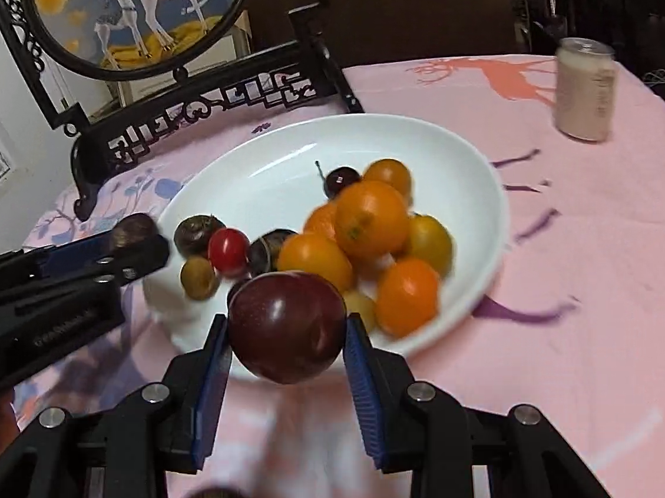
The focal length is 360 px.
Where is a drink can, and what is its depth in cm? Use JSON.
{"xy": [584, 104], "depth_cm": 23.1}
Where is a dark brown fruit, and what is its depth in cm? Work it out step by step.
Pixel: (287, 319)
Edges: (228, 327), (345, 327)
Span in pixels = 345 - 228 = 117 px
Real span: about 3.7 cm
Distance from the camera = focal length * real span / span in pixels = 360 * 3.7 / 117 = 11.4 cm
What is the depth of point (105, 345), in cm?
24.6
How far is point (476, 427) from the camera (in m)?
0.07
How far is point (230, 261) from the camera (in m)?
0.24
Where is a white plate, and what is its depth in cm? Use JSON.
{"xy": [264, 186], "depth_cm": 32.6}
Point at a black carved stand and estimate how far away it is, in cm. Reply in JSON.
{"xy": [296, 72], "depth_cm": 42.9}
